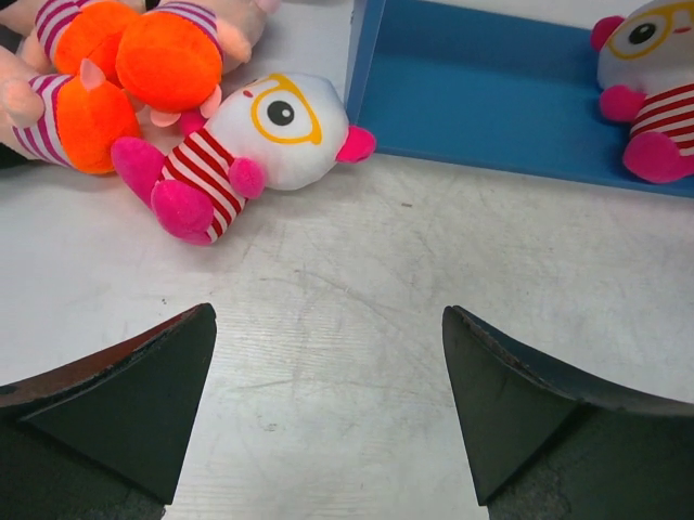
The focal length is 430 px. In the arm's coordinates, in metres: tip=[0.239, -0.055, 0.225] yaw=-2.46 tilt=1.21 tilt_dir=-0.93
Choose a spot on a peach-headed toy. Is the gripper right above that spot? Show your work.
Peach-headed toy: pixel (63, 119)
Where the gripper would land: (309, 367)
Error right in the picture ≈ -0.190 m
Error up in the picture ≈ 0.164 m
Picture right, in the arm's axes = (cos(yaw), sin(yaw)) = (cos(-2.46), sin(-2.46)) = (-0.777, -0.630)
Picture up, in the arm's axes = (-sin(yaw), cos(yaw)) = (0.630, -0.777)
Move = error right × picture right + error up × picture up = -0.190 × (-0.777, -0.630) + 0.164 × (0.630, -0.777) = (0.251, -0.008) m
Target = tip + move = (0.239, -0.055) + (0.251, -0.008) = (0.490, -0.063) m
Distance to move = √(0.251² + (-0.008)²) = 0.251 m
Lined up (within 0.02 m)? 0.251 ≥ 0.02, so no
